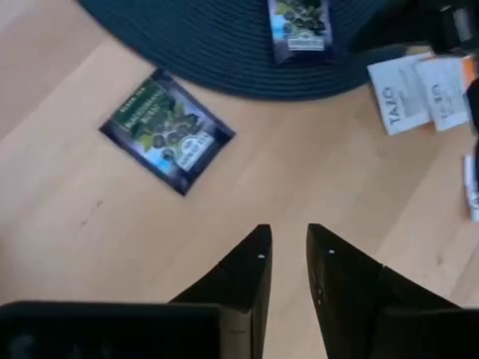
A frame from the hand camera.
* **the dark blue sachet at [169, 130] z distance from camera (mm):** 239
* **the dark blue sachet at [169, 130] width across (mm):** 75
